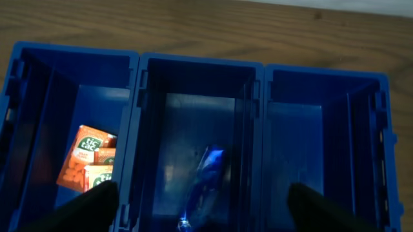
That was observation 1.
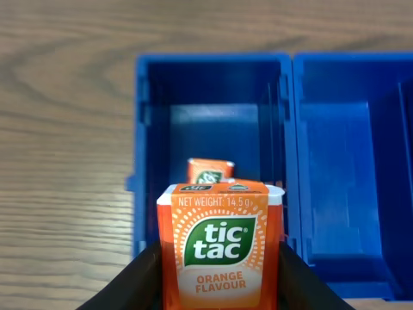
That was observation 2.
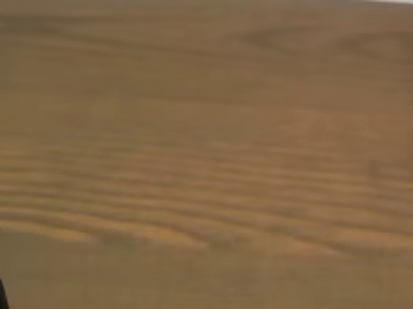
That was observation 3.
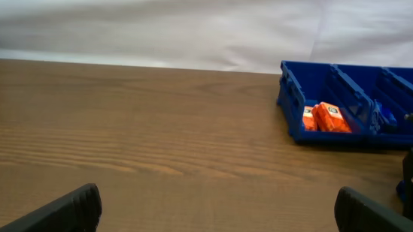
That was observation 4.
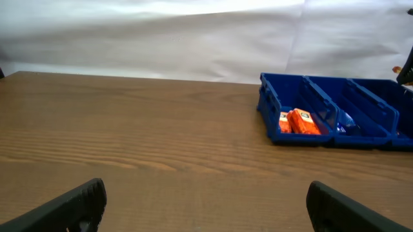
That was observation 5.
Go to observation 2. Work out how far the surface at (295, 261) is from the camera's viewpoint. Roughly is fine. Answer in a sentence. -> It's about 7 cm away.
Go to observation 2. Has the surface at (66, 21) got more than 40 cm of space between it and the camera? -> No.
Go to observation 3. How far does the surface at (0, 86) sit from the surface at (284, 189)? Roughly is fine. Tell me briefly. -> Around 24 cm.
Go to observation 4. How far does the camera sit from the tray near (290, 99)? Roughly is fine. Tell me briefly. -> Roughly 40 cm.
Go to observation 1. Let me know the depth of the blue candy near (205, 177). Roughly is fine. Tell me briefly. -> Close to 20 cm.
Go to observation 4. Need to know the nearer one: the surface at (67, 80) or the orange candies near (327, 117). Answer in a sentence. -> It's the orange candies near (327, 117).
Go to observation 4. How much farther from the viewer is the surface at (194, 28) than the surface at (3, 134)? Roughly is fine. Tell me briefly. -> 17 cm more distance.
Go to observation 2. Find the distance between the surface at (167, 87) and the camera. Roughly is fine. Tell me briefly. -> 22 cm.
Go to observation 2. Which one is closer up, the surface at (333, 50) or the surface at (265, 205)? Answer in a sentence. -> The surface at (265, 205) is closer to the camera.
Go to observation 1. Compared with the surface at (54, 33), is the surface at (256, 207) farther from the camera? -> No.
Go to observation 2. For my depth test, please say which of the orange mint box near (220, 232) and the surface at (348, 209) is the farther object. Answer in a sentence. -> The surface at (348, 209) is the farther one.
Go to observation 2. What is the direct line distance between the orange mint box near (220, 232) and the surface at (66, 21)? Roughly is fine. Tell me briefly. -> ~29 cm
